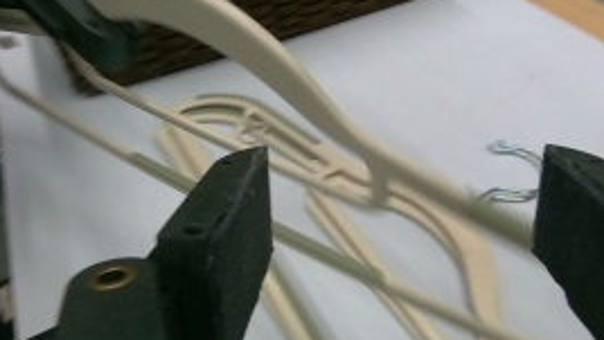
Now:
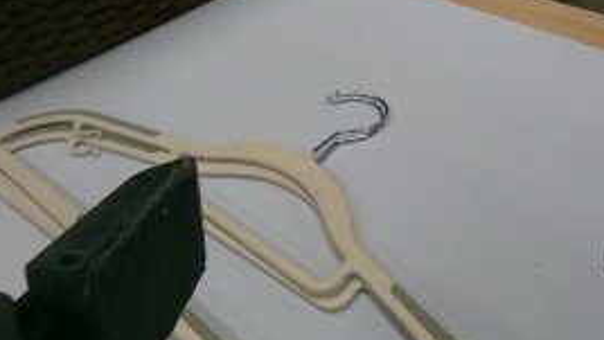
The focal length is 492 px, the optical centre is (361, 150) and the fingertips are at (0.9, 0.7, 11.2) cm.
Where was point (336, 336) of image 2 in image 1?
out of view
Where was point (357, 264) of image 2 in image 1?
out of view
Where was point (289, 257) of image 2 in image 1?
[428, 317]
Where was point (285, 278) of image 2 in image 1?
[421, 337]
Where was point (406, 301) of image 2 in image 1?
out of view
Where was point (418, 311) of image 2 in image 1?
out of view
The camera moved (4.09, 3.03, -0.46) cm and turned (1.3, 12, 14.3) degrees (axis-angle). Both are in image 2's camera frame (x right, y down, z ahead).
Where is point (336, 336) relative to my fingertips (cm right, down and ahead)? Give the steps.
Same point in image 1: out of view, so can't triangulate
Depth ≈ 23.7 cm
Right of the camera = (x - centre x) · depth / focal length = (336 - 361) · 23.7 / 492 = -1.2 cm
Down from the camera = (y - centre y) · depth / focal length = (336 - 150) · 23.7 / 492 = 9.0 cm
From the fingertips = (right, down, depth) - fingertips = (-1.2, 9.0, 23.7) - (0.9, 0.7, 11.2) = (-2.1, 8.3, 12.5) cm
Between the fingers? no
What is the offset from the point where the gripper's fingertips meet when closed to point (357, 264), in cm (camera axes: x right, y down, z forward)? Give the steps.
Same point in image 1: out of view, so can't triangulate
Depth ≈ 26.0 cm
Right of the camera = (x - centre x) · depth / focal length = (357 - 361) · 26.0 / 492 = -0.2 cm
Down from the camera = (y - centre y) · depth / focal length = (264 - 150) · 26.0 / 492 = 6.0 cm
From the fingertips = (right, down, depth) - fingertips = (-0.2, 6.0, 26.0) - (0.9, 0.7, 11.2) = (-1.1, 5.3, 14.8) cm
Between the fingers? no
